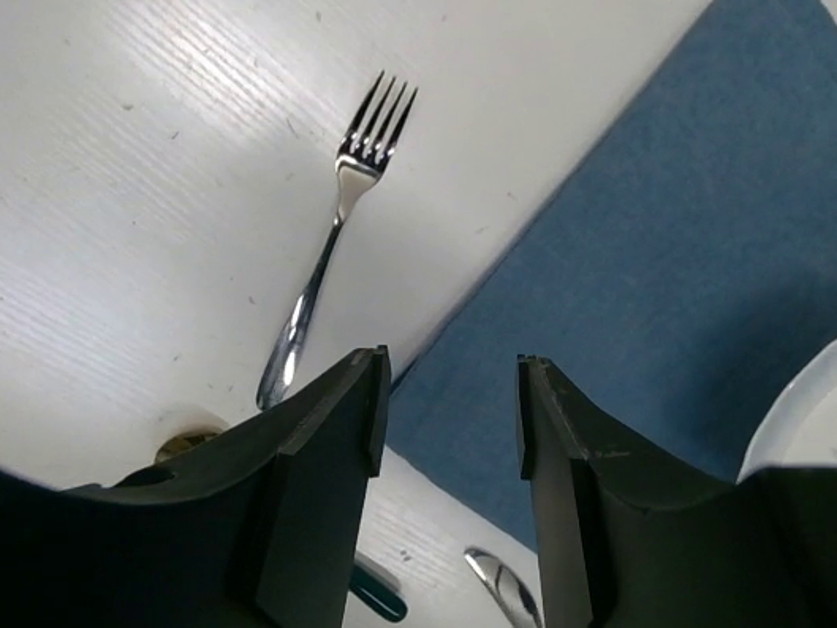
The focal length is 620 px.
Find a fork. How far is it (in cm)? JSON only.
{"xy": [334, 236], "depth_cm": 33.3}
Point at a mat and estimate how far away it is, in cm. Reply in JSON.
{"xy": [711, 261], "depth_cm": 40.0}
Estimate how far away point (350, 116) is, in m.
0.323
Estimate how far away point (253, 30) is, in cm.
30.1
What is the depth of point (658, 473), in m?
0.077
